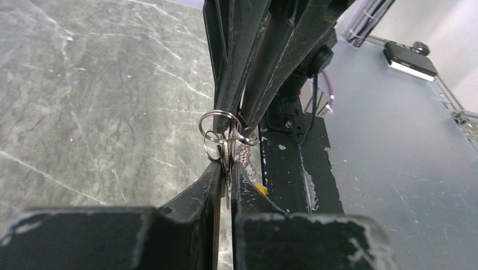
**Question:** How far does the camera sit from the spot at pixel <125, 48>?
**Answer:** 41.8 cm

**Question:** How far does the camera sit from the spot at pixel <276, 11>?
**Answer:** 10.4 cm

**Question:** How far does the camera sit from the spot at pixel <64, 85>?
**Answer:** 34.1 cm

